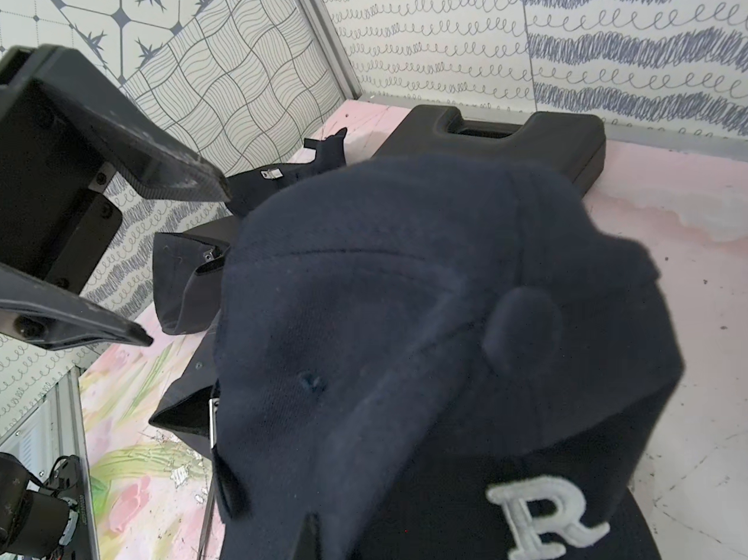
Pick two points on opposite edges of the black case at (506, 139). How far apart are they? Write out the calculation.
Physical size ~ 22.6 cm
Opposite edges: (403, 120), (603, 157)
Size in pixels = sqrt((603 - 403)**2 + (157 - 120)**2) = 203 px
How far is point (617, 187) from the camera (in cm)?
38.4
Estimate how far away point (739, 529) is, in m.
0.23
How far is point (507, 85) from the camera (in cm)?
51.7
